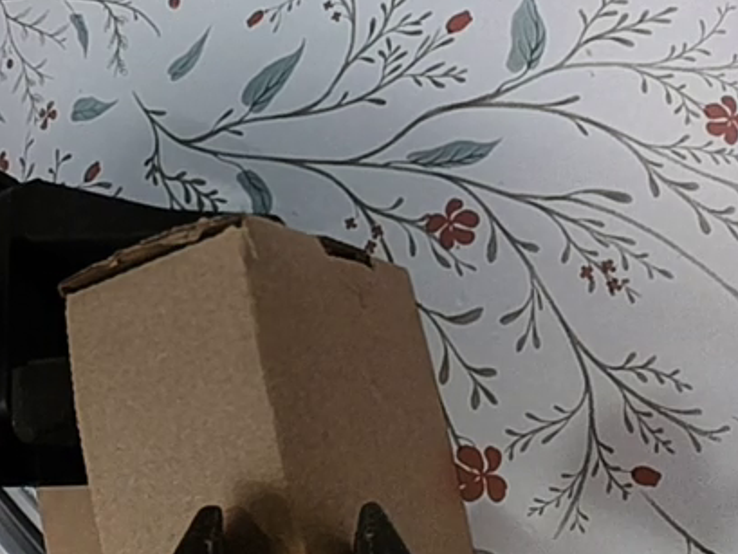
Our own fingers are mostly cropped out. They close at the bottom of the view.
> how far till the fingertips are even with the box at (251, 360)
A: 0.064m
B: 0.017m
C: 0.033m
B
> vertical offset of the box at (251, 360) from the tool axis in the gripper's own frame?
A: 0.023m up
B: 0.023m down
A
